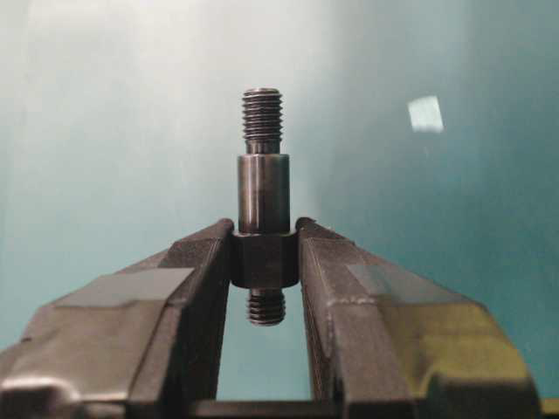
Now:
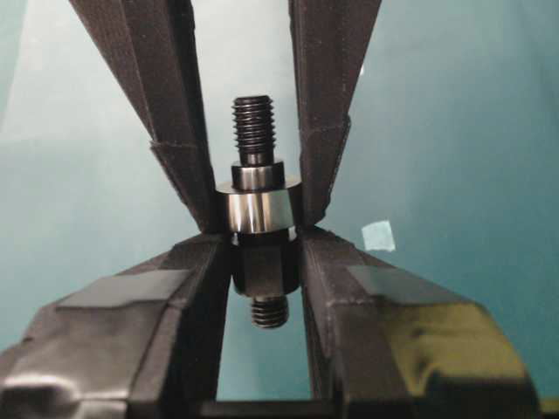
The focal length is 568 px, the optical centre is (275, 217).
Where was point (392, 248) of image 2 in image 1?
[439, 127]
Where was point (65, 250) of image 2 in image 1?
[101, 127]
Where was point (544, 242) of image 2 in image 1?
out of view
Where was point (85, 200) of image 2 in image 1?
[120, 77]
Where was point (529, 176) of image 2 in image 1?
out of view
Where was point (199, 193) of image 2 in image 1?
moved
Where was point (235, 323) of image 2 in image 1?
hidden
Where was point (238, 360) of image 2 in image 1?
hidden
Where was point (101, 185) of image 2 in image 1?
[137, 62]
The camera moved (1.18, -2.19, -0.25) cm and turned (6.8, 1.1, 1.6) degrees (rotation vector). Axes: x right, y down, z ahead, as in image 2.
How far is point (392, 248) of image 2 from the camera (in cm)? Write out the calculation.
Same point in image 1: (439, 127)
Lens distortion: small
Corrected for the turn = (439, 127) rotated by (-6.8, -1.1, -1.6) degrees = (424, 191)
Parallax in y = 191 − 248 = -57 px
Pixels from centre = 191 − 217 = -26 px
Depth = (focal length × move down − pixels from centre × move ahead) / parallax = (568 × (-2.19) − (-26) × (-0.25)) / (-57) = (-1243.92 − 6.5) / (-57) = -1250.42 / (-57) = 21.9 cm
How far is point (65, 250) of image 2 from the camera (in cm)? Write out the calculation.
Same point in image 1: (101, 127)
Lens distortion: small
Corrected for the turn = (101, 127) rotated by (-6.8, -1.1, -1.6) degrees = (90, 200)
Parallax in y = 200 − 250 = -50 px
Pixels from centre = 200 − 217 = -17 px
Depth = (focal length × move down − pixels from centre × move ahead) / parallax = (568 × (-2.19) − (-17) × (-0.25)) / (-50) = (-1243.92 − 4.25) / (-50) = -1248.17 / (-50) = 25.0 cm
